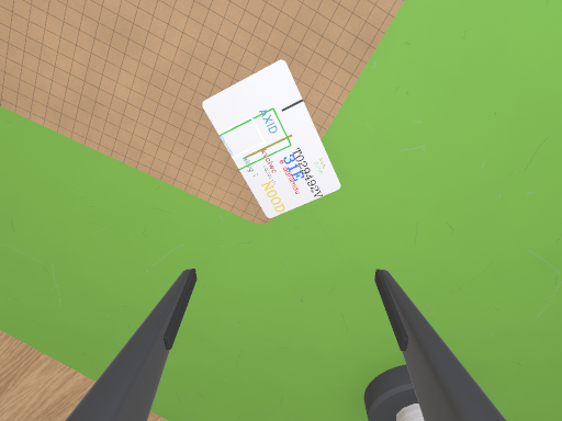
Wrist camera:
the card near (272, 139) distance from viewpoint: 204 millimetres
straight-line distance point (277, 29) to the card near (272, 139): 59 millimetres
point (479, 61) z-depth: 183 millimetres
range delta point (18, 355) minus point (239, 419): 985 millimetres
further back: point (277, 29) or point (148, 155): point (148, 155)
